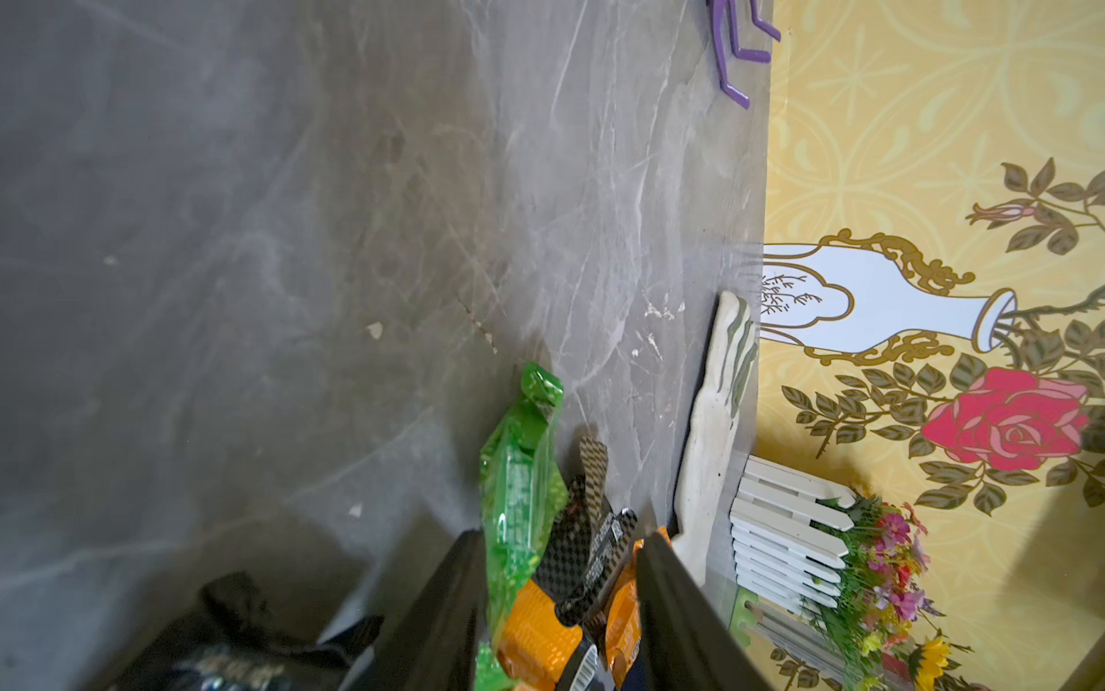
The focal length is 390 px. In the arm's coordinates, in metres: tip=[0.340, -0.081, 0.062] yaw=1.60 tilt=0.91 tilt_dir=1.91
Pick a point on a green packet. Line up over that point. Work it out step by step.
Green packet: at (524, 493)
Going straight down, the gripper lands at: (425, 470)
Gap right in the picture ≈ 0.017 m
Gap up in the picture ≈ -0.004 m
Picture right, in the arm's axes = (cos(yaw), sin(yaw)) = (cos(1.60), sin(1.60)) = (-0.029, 1.000)
Picture up, in the arm's axes = (-sin(yaw), cos(yaw)) = (-1.000, -0.029)
Move = gap right * picture right + gap up * picture up = 0.017 * (-0.029, 1.000) + (-0.004) * (-1.000, -0.029) = (0.004, 0.017) m
New position = tip + move = (0.340, -0.081) + (0.004, 0.017) = (0.344, -0.064) m
Distance to move = sqrt(0.004^2 + 0.017^2) = 0.017 m
Lined up before moving (within 0.02 m)? 0.017 < 0.02, so yes
